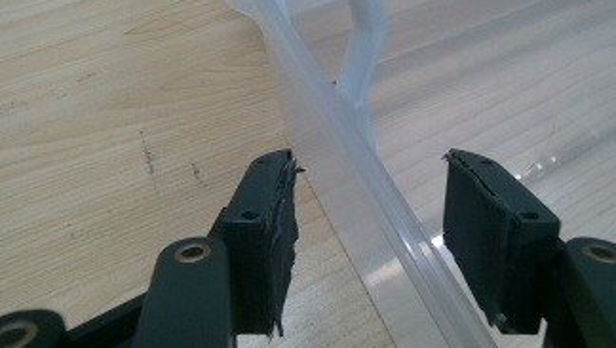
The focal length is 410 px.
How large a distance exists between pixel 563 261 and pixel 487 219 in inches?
0.65

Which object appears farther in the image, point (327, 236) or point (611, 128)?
point (611, 128)

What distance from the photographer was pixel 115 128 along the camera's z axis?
9.04 inches

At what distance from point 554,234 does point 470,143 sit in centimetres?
15.2

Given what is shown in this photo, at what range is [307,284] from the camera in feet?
0.603

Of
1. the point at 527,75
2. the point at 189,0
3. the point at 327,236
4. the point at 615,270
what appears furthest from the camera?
the point at 189,0

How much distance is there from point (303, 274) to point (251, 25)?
164 millimetres

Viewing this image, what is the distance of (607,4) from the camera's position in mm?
260

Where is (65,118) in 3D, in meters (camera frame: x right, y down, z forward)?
(-0.135, -0.031, 0.234)

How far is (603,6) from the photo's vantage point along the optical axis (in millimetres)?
260

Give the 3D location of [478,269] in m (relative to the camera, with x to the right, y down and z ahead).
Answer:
(0.036, 0.020, 0.086)

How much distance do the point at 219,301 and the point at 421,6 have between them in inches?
10.19

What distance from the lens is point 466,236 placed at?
0.298 feet

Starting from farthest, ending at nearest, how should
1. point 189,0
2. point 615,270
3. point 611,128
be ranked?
point 189,0 > point 611,128 > point 615,270

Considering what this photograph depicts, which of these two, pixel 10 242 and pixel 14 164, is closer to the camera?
pixel 10 242

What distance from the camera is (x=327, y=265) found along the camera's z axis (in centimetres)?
18.7

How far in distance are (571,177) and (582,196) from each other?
0.011 m

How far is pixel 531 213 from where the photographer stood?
7.3 cm

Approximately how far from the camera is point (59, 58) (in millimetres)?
257

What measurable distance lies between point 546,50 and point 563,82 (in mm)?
26

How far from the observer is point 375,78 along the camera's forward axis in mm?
239

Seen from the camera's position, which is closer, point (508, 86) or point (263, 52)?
point (508, 86)

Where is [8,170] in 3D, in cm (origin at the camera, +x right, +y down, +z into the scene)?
(-15.5, -0.2, 22.0)
